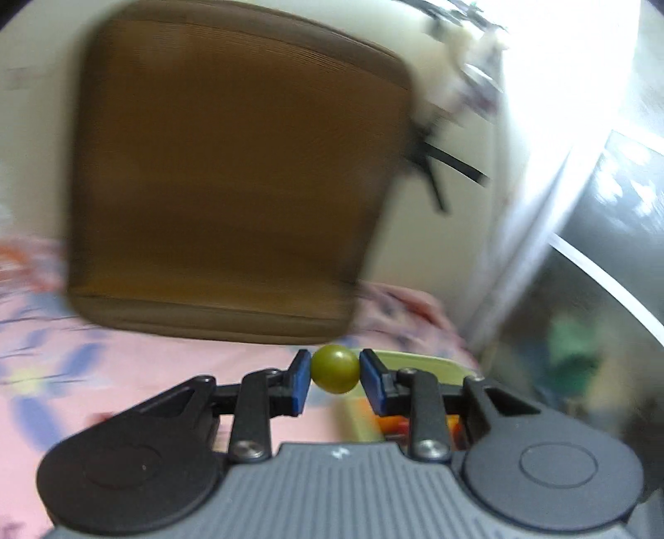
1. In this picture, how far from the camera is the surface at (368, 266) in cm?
Around 44.8 cm.
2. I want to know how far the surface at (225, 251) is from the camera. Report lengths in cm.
About 32.9 cm.
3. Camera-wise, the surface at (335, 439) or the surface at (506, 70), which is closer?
Going with the surface at (335, 439).
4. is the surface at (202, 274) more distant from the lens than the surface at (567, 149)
Nope.
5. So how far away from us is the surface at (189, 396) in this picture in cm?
Its depth is about 8.5 cm.
